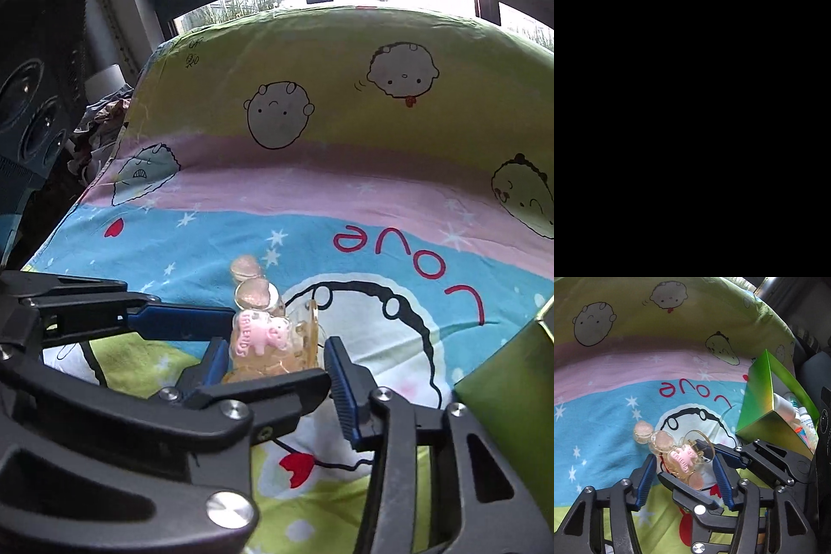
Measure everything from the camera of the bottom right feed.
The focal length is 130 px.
### how far away is the open shiny green box seen at (x=756, y=405) from the cartoon-print sheet seen at (x=600, y=426)
19.1 cm

### I'd like the distance from the camera to the cartoon-print sheet seen at (x=600, y=426).
11.0 cm

### the depth at the spot at (x=647, y=314)?
17.3 cm

### Say the depth of the open shiny green box seen at (x=756, y=405).
16.5 cm

